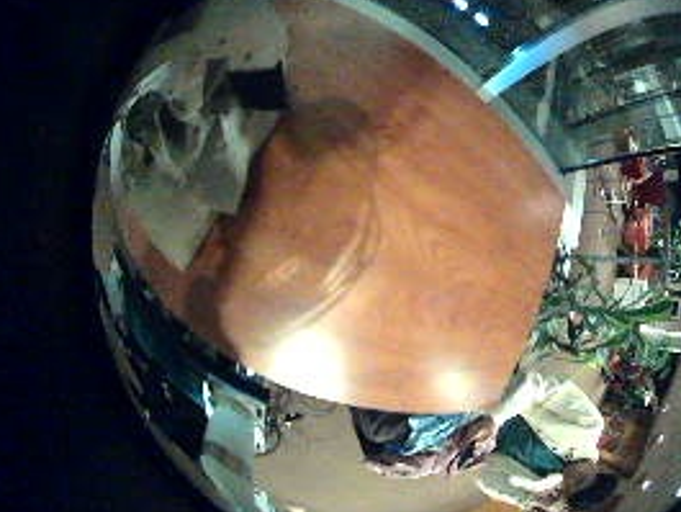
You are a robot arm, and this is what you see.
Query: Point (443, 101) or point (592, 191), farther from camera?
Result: point (592, 191)
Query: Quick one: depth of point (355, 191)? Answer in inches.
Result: 10.1
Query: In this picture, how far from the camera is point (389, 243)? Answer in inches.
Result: 10.4
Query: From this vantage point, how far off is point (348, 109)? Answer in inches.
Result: 9.7
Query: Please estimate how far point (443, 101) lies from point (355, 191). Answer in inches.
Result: 9.2
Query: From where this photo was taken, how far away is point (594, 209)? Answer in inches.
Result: 37.8
